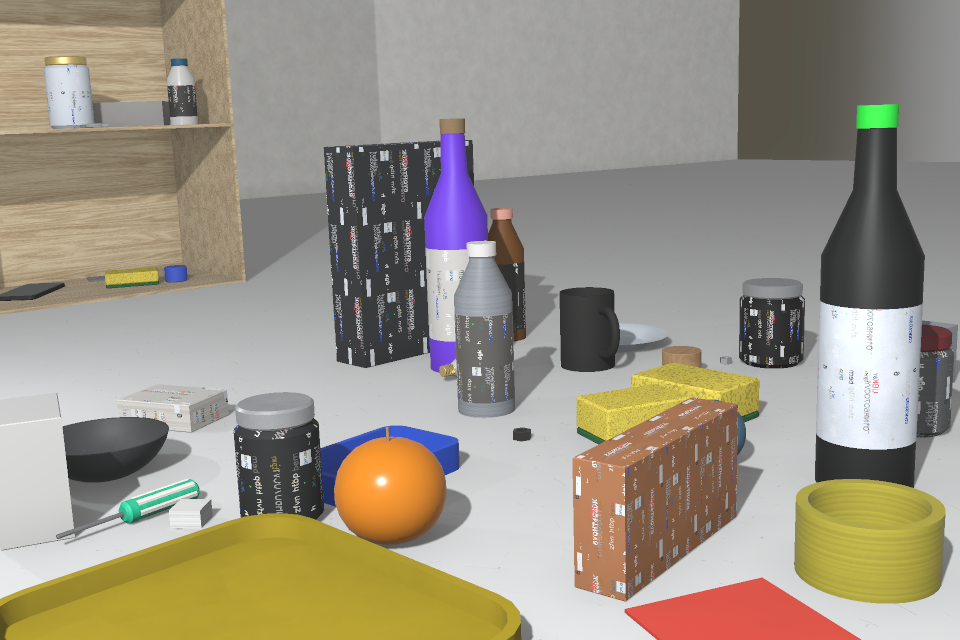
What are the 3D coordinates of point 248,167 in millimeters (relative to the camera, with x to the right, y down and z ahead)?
(-955, -629, 4328)

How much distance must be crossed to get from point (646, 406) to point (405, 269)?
0.464m

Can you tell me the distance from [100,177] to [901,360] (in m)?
1.759

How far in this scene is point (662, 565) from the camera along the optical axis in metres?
0.696

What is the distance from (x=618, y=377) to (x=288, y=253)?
1.420m

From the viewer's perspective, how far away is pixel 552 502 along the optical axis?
833 mm

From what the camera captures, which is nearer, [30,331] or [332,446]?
[332,446]

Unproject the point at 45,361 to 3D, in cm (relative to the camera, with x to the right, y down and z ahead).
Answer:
(-58.2, 5.6, 140.6)

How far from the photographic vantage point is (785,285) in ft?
4.003

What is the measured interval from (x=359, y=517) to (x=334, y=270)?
628 millimetres

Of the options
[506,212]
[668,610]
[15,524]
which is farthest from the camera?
[506,212]

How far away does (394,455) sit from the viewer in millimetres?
738

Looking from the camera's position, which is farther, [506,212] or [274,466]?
[506,212]

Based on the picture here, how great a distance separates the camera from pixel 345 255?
1297 millimetres

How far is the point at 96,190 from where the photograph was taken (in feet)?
7.011

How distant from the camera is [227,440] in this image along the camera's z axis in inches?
40.40

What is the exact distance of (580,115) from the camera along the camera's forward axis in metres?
5.435

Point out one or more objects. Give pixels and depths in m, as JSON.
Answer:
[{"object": "bowl", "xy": [109, 441], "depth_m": 0.982}, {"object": "box", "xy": [381, 247], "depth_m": 1.300}]
